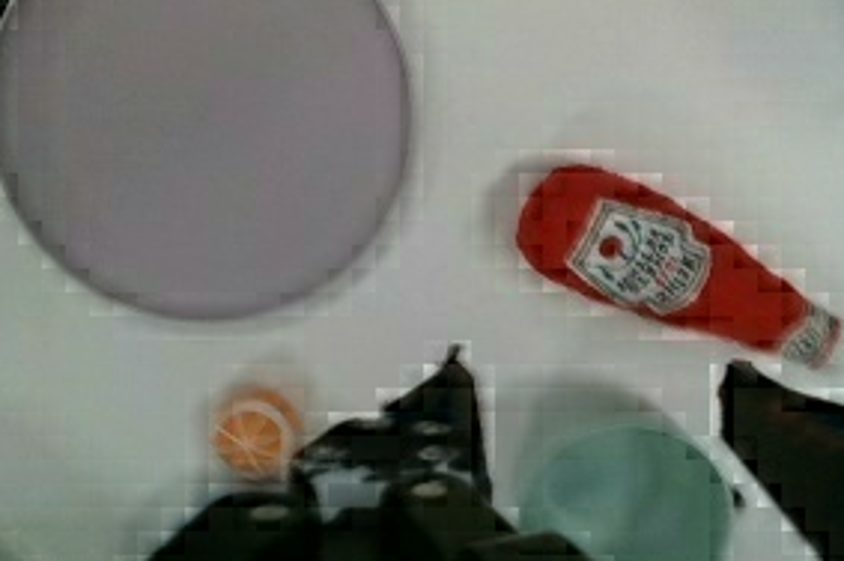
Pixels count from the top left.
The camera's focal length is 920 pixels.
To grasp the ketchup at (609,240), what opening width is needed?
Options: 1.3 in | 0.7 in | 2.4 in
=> 2.4 in
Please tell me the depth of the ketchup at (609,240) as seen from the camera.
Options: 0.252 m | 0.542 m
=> 0.542 m
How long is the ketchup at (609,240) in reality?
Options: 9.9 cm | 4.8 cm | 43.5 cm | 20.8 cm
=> 20.8 cm
